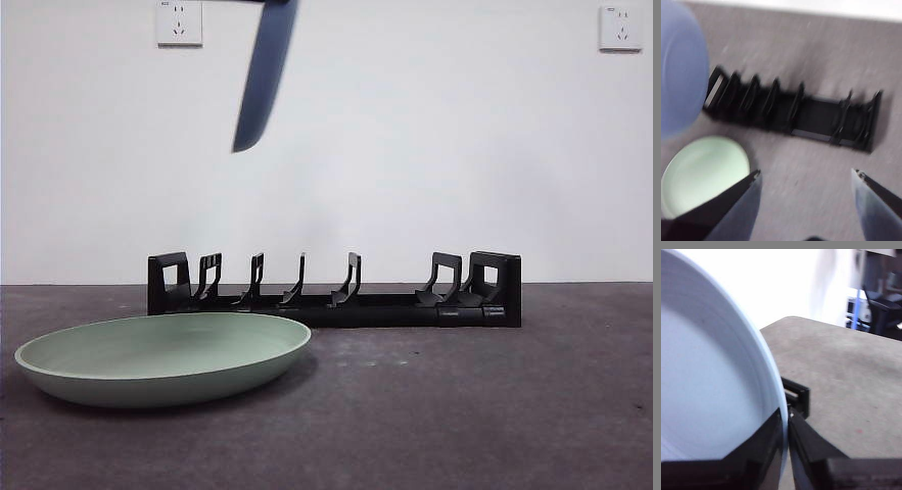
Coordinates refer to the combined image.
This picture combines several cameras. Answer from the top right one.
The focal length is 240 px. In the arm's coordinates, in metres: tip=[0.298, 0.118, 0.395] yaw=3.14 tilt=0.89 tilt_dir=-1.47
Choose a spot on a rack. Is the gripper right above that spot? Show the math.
Rack: at (793, 112)
Where the gripper would land: (834, 240)
Gap right in the picture ≈ -0.083 m
Gap up in the picture ≈ 0.270 m
Picture right, in the arm's axes = (cos(yaw), sin(yaw)) = (cos(3.14), sin(3.14)) = (-1.000, 0.002)
Picture up, in the arm's axes = (-sin(yaw), cos(yaw)) = (-0.002, -1.000)
Move = gap right × picture right + gap up × picture up = -0.083 × (-1.000, 0.002) + 0.270 × (-0.002, -1.000) = (0.082, -0.270) m
Goal = tip + move = (0.298, 0.118) + (0.082, -0.270) = (0.380, -0.152) m
Length of the move = √(0.082² + (-0.270)²) = 0.282 m
Lined up (within 0.02 m)? 0.282 ≥ 0.02, so no
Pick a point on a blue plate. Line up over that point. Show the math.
Blue plate: at (667, 67)
Where the gripper would land: (834, 240)
Gap right in the picture ≈ -0.208 m
Gap up in the picture ≈ 0.192 m
Picture right, in the arm's axes = (cos(yaw), sin(yaw)) = (cos(3.14), sin(3.14)) = (-1.000, 0.002)
Picture up, in the arm's axes = (-sin(yaw), cos(yaw)) = (-0.002, -1.000)
Move = gap right × picture right + gap up × picture up = -0.208 × (-1.000, 0.002) + 0.192 × (-0.002, -1.000) = (0.208, -0.192) m
Goal = tip + move = (0.298, 0.118) + (0.208, -0.192) = (0.506, -0.074) m
Length of the move = √(0.208² + (-0.192)²) = 0.283 m
Lined up before the move (within 0.02 m)? 0.283 ≥ 0.02, so no
